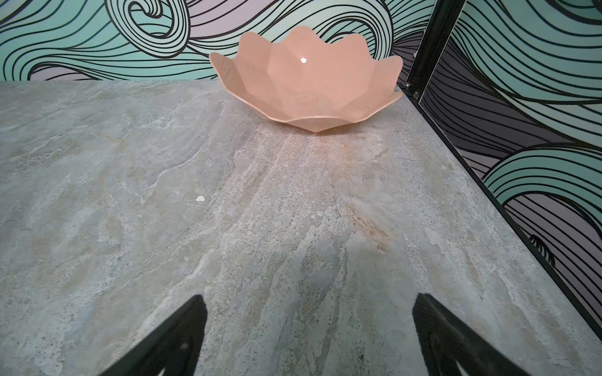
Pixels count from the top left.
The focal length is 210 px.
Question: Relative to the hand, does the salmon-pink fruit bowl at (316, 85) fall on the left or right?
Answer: right

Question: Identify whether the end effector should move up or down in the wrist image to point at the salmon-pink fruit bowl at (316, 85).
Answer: up

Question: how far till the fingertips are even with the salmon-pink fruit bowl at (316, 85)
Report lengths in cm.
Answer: 34.0 centimeters

